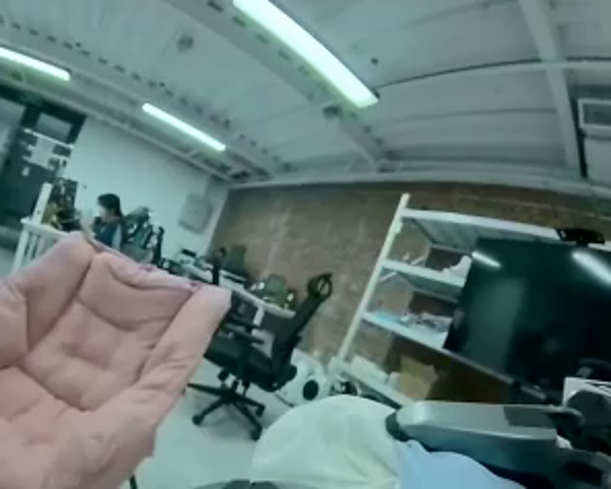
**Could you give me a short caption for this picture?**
A tilted view of an office workspace with a pink padded chair, desks and white shelving.

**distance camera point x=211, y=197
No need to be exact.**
roughly 567 cm

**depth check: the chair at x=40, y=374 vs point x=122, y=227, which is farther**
point x=122, y=227

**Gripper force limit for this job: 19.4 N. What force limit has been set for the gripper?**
The gripper force limit is set to 19.4 N.

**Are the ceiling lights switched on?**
Yes, the long ceiling lights are glowing.

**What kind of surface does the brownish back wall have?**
Exposed brick

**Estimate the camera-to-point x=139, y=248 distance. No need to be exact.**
roughly 276 cm

